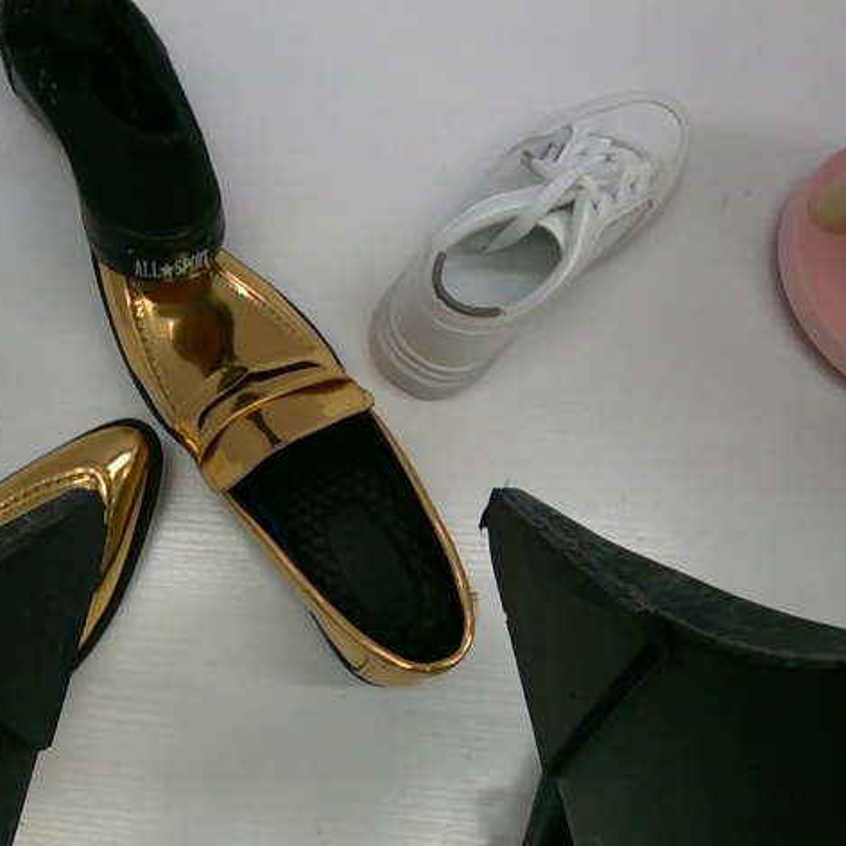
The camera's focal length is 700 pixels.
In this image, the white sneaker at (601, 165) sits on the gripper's right.
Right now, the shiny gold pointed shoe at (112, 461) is 197 mm from the gripper tips.
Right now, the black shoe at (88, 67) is 261 mm from the gripper tips.
